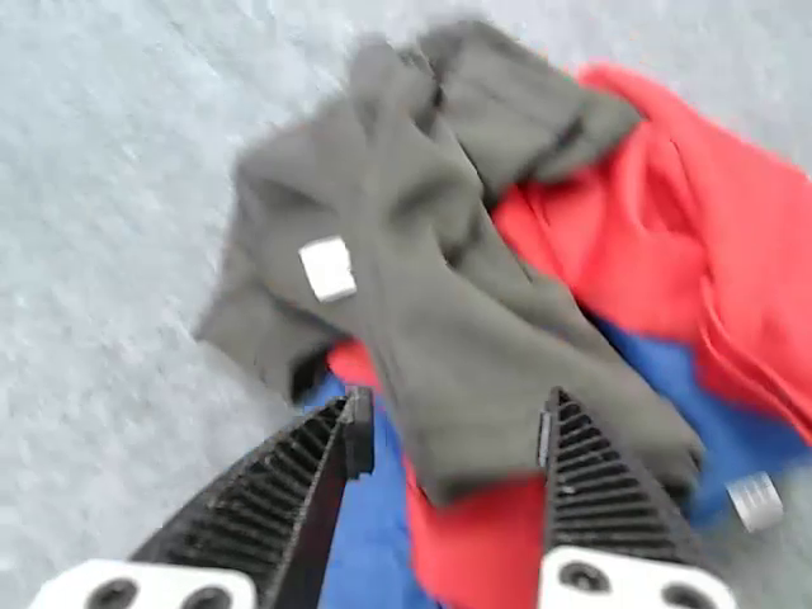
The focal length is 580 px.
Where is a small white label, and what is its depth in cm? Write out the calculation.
Pixel: (325, 256)
Endpoints: (307, 276), (351, 261)
Size in pixels = sqrt((351 - 307)**2 + (276 - 261)**2) = 46 px
Physical size ~ 1.6 cm
Distance = focal length * physical size / size in pixels = 580 * 1.6 / 46 = 20.2 cm
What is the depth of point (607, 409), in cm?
16.8
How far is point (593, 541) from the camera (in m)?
0.08
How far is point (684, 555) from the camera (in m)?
0.08
